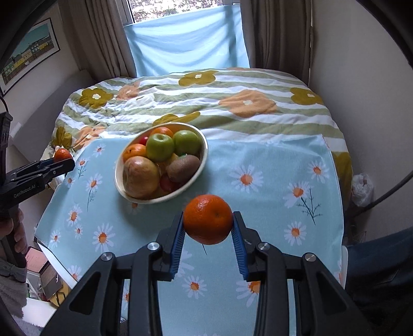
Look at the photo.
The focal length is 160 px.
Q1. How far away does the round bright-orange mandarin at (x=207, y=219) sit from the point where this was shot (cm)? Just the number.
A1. 10.1

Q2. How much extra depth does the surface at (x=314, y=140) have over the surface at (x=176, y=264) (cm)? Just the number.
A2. 23.3

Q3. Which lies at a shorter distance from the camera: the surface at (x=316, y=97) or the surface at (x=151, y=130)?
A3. surface at (x=151, y=130)

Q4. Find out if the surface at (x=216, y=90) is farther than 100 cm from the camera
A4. no

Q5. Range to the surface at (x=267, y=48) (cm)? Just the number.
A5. 91.4

